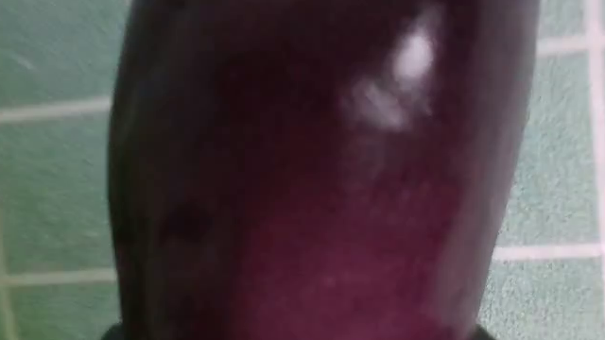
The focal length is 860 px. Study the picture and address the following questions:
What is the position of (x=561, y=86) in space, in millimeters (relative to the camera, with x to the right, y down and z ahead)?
(47, -15, 158)

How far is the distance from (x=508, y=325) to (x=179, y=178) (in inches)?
4.25

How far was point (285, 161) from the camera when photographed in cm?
7.3

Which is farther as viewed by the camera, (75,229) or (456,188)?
(75,229)

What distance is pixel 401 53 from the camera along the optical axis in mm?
72

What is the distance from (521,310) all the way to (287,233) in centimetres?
10.6

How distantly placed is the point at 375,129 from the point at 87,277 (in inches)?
5.30

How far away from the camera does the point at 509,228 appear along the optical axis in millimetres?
166

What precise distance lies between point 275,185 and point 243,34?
1.3 centimetres

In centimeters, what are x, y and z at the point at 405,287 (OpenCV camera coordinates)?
(0.9, 1.1, 7.8)

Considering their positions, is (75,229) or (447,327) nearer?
(447,327)

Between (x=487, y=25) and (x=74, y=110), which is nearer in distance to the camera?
(x=487, y=25)

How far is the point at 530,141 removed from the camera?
162 millimetres

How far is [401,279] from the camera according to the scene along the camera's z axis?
0.255 ft

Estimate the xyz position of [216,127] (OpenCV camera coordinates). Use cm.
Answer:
(-0.8, -0.4, 7.5)

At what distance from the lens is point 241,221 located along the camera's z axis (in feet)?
0.247

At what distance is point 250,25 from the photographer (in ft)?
0.240

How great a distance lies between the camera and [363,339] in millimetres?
78

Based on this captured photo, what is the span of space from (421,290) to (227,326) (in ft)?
0.059

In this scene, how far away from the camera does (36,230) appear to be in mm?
194

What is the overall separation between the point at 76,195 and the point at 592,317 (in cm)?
11.0
